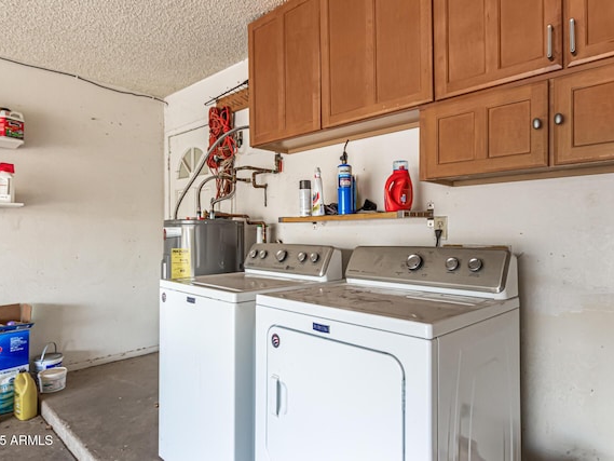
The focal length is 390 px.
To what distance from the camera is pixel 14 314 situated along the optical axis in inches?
118

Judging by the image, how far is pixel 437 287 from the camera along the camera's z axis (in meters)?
1.51

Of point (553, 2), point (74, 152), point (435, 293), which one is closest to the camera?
point (553, 2)

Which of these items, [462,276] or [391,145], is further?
[391,145]

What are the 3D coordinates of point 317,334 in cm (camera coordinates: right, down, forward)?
(4, 34, 130)

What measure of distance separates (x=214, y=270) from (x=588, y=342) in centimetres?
194

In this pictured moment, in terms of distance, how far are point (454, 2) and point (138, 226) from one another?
322 centimetres

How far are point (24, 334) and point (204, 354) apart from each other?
1872 millimetres

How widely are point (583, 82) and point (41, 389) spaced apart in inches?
141

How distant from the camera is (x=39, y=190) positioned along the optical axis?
316cm

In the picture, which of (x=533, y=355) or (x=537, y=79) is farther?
(x=533, y=355)

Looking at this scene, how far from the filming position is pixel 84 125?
3389 mm

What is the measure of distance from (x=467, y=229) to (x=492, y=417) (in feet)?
2.57

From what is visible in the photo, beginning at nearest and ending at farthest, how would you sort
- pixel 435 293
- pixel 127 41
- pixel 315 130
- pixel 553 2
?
pixel 553 2 → pixel 435 293 → pixel 315 130 → pixel 127 41

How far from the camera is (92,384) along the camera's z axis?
9.91 feet

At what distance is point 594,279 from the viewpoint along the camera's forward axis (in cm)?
141

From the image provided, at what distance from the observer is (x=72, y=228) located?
3343 mm

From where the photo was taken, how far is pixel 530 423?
1.56 meters

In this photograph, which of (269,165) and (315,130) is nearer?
(315,130)

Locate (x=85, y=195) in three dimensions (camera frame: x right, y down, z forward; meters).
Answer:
(-1.89, -0.30, 3.41)

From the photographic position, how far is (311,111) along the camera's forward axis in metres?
2.01

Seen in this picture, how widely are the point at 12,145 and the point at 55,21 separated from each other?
1032mm

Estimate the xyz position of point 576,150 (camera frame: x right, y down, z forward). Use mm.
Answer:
(842, -249, 1183)
